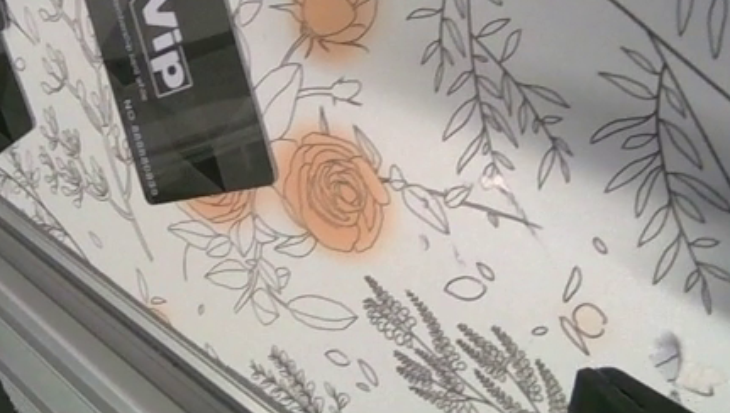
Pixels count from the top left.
Quick one: depth of the spot at [287, 246]? Measure in cm.
17.0
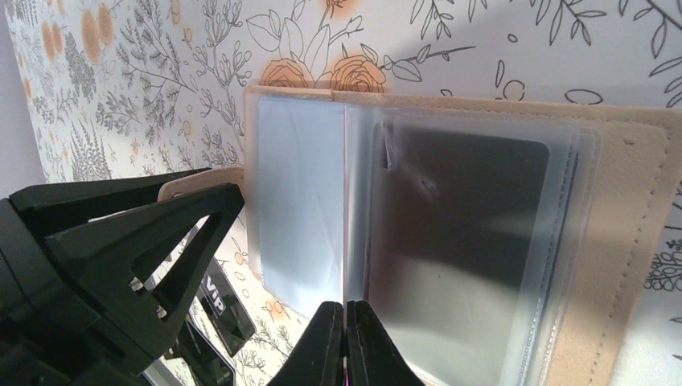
Quick one: depth of the spot at [55, 123]? Measure in cm.
44.3
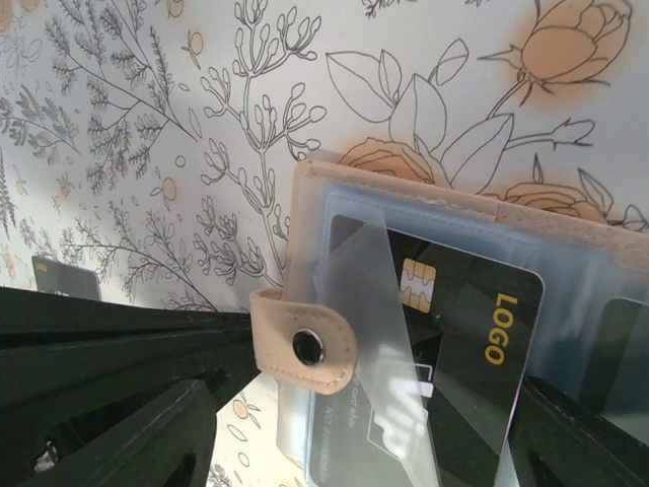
Quick one: depth of the spot at [394, 213]? Measure in cm.
10.1
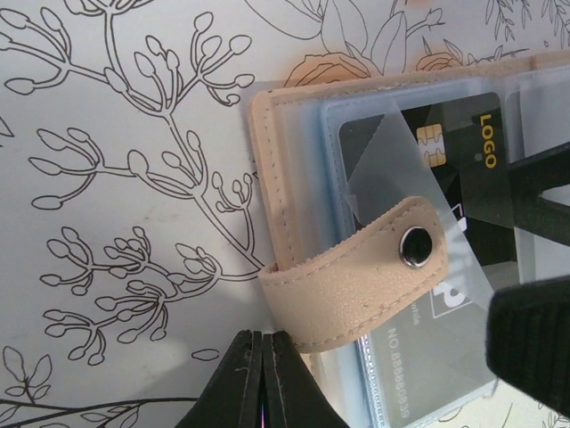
Quick one: depth of the spot at [219, 30]? Measure in cm.
8.9
